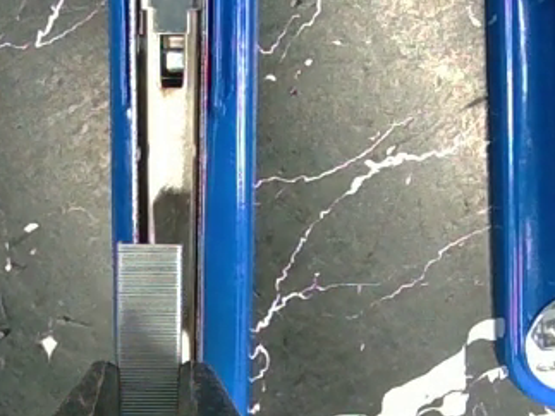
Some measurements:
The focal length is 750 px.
Question: How far into the scene is point x=306, y=370, counting from the camera? No need to be exact. Tell me briefly.
Answer: The image puts point x=306, y=370 at a depth of 8 inches.

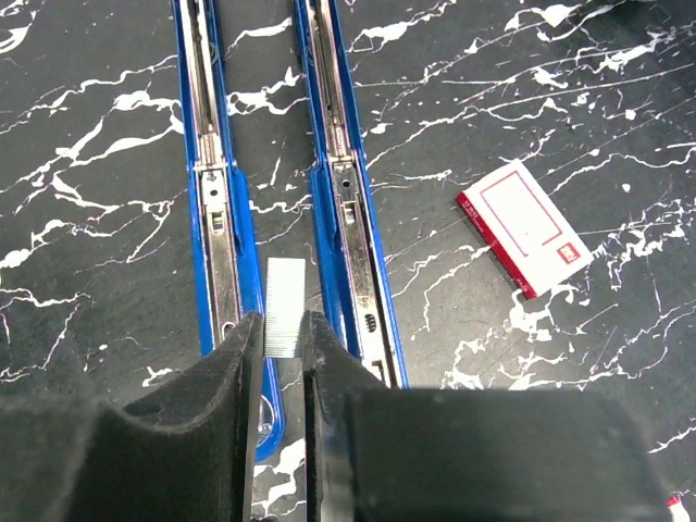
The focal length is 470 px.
Question: How far into the scene is point x=524, y=139, counting from the camera? No need to be exact. Tell me briefly.
Answer: The image puts point x=524, y=139 at a depth of 11 inches.

